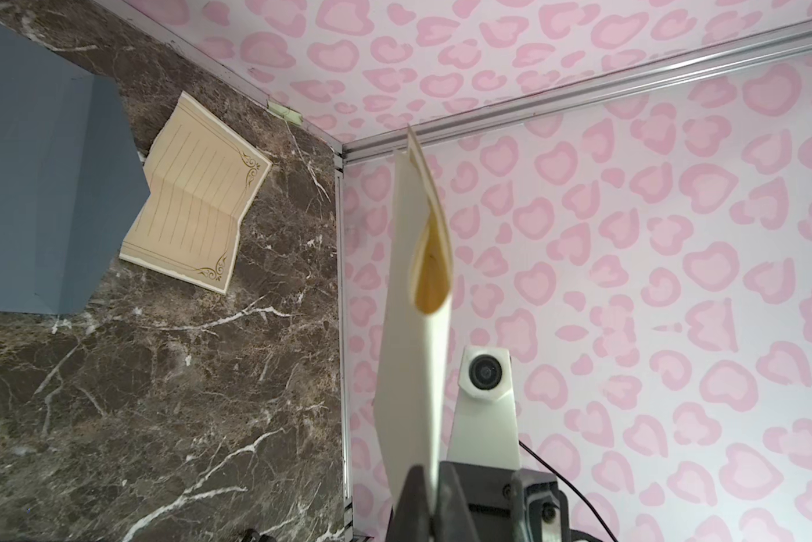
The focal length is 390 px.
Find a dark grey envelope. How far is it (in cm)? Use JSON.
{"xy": [18, 186], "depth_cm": 32.1}
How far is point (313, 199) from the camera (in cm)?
68.0
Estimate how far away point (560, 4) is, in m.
0.489
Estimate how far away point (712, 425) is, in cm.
57.4
